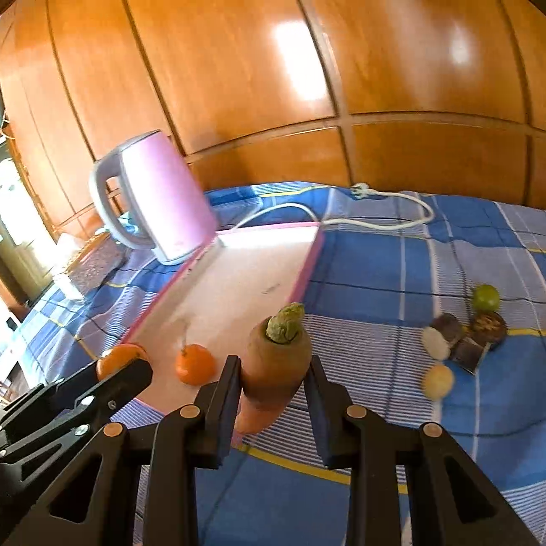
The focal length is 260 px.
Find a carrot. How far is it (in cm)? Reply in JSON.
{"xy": [274, 366], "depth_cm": 10.2}
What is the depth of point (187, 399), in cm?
22.1
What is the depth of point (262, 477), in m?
0.154
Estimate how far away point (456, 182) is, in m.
0.363
